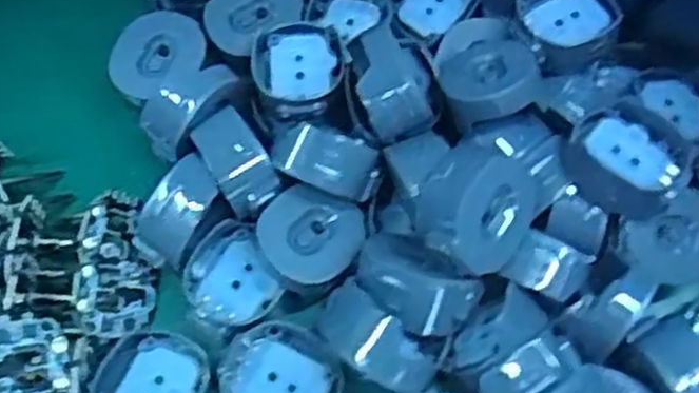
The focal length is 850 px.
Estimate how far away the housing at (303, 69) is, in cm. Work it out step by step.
Opposite edges: (251, 64), (344, 64)
Actual size ~ 2.6 cm
Size in the image = 344 - 251 = 93 px
Depth = focal length * actual size / size in the image = 850 * 2.6 / 93 = 23.8 cm
